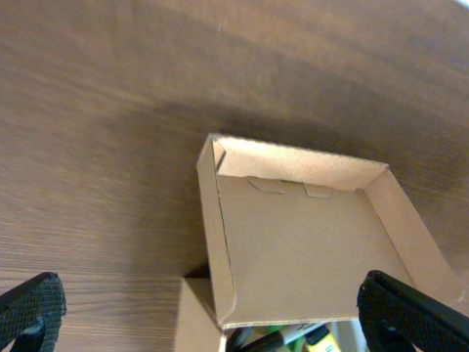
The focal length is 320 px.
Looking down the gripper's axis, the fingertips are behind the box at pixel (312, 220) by 6.8 inches.
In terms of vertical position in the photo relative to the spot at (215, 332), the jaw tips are further up.
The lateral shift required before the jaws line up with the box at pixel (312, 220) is 3.5 inches right.
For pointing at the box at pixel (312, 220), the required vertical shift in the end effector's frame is down.
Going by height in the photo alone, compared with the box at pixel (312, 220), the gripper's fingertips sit lower.
